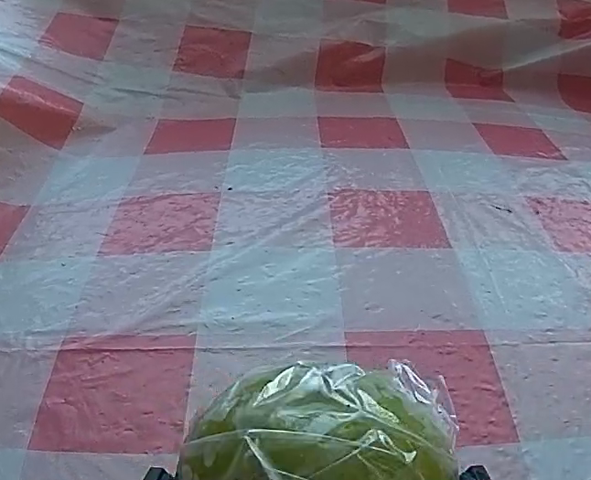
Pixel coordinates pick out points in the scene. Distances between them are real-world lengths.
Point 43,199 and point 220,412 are 0.258 metres apart.
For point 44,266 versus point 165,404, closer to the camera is point 165,404.
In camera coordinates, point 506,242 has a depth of 0.272 metres.
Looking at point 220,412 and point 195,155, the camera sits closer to point 220,412.
